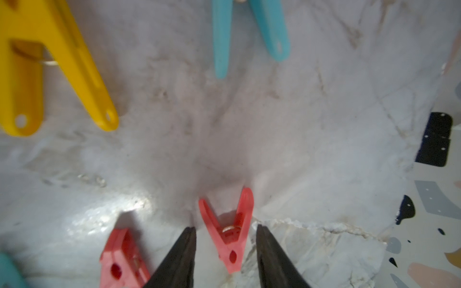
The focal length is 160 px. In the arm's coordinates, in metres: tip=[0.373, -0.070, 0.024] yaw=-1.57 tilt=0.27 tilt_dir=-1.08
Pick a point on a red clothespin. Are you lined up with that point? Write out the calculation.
Red clothespin: at (228, 239)
Where the gripper would land: (228, 234)
Error right in the picture: about 0.000 m
Error up in the picture: about -0.003 m
Picture right, in the arm's axes = (cos(yaw), sin(yaw)) = (cos(-1.57), sin(-1.57)) = (0.001, -1.000)
Picture up, in the arm's axes = (-sin(yaw), cos(yaw)) = (1.000, 0.001)
Move = error right * picture right + error up * picture up = 0.000 * (0.001, -1.000) + (-0.003) * (1.000, 0.001) = (-0.003, 0.000) m
Goal = tip + move = (0.373, -0.070) + (-0.003, 0.000) = (0.370, -0.070) m
Distance to move = sqrt((-0.003)^2 + 0.000^2) = 0.003 m
Lined up (within 0.02 m)? 0.003 < 0.02, so yes
